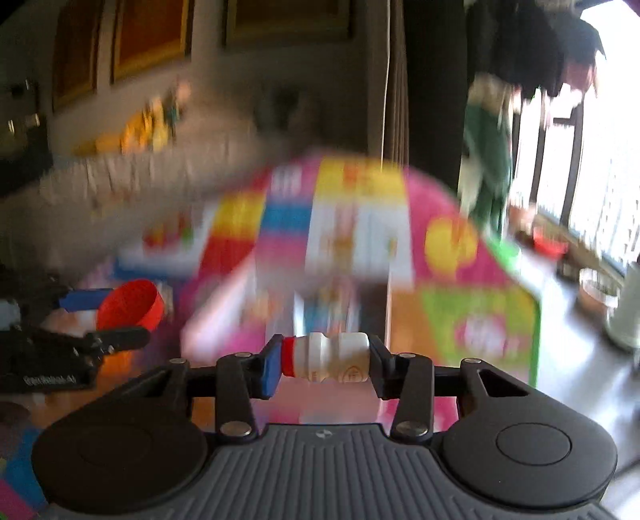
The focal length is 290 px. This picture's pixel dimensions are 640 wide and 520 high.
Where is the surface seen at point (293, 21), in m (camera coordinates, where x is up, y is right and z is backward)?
(1.254, -0.152, -1.111)

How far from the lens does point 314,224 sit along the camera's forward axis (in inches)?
22.98

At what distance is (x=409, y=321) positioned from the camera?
0.425m

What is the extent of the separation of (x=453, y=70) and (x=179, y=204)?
4.185 feet

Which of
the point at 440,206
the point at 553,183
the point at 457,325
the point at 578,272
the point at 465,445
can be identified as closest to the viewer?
the point at 465,445

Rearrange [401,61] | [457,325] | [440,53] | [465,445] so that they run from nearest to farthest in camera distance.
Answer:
[465,445] < [457,325] < [401,61] < [440,53]

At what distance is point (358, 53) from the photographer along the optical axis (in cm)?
116.1

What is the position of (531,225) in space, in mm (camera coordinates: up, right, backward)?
(415, 1968, -2308)

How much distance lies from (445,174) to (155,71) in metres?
1.746

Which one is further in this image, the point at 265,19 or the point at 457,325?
the point at 265,19

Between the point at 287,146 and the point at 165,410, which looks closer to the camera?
the point at 165,410

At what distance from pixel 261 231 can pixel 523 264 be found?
6.358 ft

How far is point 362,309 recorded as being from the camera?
1.344ft

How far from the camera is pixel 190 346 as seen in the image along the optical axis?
263 mm

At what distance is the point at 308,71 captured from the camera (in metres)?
1.235

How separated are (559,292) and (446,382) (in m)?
2.004

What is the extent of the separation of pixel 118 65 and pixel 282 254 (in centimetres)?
201.1

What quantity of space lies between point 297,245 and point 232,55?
53.88 inches

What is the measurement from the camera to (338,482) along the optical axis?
4.2 cm

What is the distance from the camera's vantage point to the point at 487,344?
389mm

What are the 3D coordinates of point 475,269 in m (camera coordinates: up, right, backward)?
(0.001, 0.299, -0.537)

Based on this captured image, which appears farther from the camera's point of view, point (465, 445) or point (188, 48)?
point (188, 48)

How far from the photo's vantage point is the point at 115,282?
46.4 centimetres
